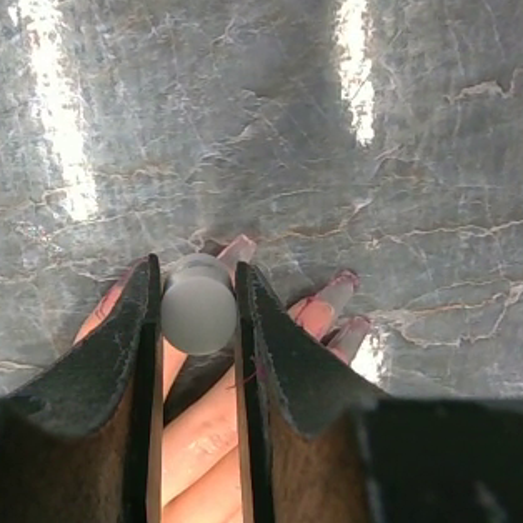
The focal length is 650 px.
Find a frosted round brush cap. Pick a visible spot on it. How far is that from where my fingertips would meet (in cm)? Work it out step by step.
Where the fingertips would meet: pixel (203, 278), depth ≈ 14.9 cm
Frosted round brush cap: pixel (199, 312), depth ≈ 13.3 cm
Ahead = object depth − fingertip depth = 13.3 − 14.9 = -1.6 cm
Right of the fingertips ≈ -0.1 cm
Down from the fingertips ≈ 0.5 cm
Straight-line distance = √(ahead² + right² + down²) = √((-1.6)² + (-0.1)² + 0.5²) = 1.7 cm
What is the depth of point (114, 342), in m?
0.099
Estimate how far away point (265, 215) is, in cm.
18.6
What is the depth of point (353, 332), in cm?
19.9
